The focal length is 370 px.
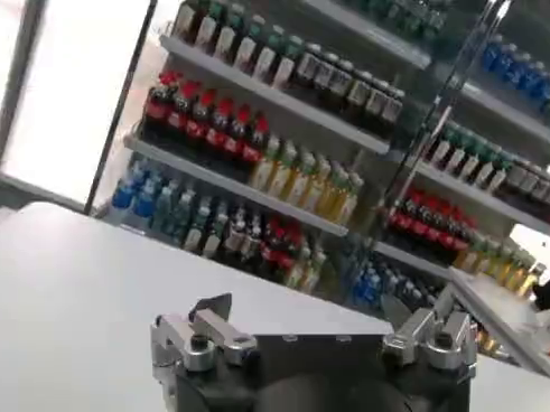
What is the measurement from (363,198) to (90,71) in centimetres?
140.4

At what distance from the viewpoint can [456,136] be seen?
1.438m

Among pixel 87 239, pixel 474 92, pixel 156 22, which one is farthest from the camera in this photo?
pixel 474 92

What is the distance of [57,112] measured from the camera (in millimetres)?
1822

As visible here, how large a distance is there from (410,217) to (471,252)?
33.7 centimetres

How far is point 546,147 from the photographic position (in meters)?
1.617

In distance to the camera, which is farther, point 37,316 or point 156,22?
point 156,22

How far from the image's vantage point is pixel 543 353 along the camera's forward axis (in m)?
0.971

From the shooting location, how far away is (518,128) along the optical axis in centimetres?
150.5

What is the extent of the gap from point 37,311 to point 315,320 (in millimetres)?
383

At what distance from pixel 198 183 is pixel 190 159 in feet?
0.650

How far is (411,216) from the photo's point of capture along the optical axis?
148.9 centimetres

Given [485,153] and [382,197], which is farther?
[485,153]

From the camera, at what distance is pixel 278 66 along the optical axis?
130.9 cm

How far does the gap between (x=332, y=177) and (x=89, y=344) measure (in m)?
1.162

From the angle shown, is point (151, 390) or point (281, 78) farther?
point (281, 78)

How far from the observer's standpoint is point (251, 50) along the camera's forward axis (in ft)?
4.160

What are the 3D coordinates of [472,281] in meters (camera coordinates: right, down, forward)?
(0.722, 0.276, 1.317)

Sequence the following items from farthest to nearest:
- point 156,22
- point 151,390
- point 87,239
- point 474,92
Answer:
1. point 474,92
2. point 156,22
3. point 87,239
4. point 151,390

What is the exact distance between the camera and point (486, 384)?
649 millimetres

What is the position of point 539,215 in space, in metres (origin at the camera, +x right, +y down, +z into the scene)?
(1.188, 0.042, 1.605)

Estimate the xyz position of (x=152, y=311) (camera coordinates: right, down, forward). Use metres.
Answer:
(-0.148, 0.129, 0.453)

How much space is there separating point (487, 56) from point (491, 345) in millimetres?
1300
